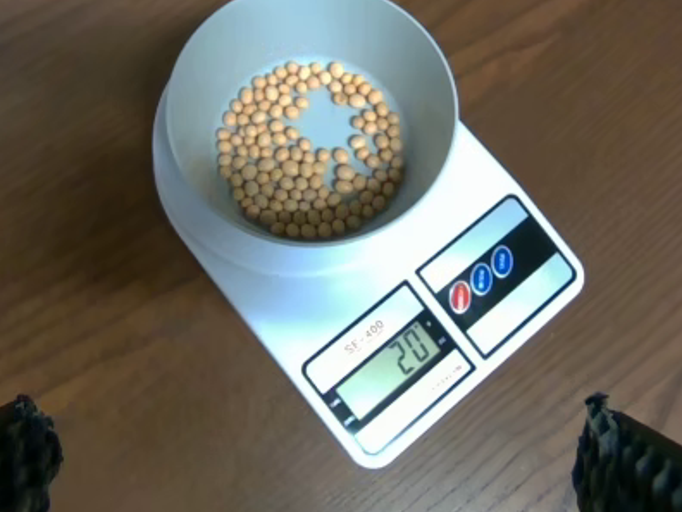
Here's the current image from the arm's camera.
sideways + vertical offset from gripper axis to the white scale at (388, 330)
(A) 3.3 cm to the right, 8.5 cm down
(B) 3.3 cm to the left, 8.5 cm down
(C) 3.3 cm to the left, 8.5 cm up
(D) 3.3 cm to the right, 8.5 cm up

(A) 3.3 cm to the right, 8.5 cm down

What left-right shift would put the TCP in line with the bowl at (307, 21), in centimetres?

0.6 cm to the left.

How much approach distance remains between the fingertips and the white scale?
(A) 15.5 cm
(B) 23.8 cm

(A) 15.5 cm

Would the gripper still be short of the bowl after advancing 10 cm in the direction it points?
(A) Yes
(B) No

(A) Yes

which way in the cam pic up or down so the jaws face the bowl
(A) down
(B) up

(B) up

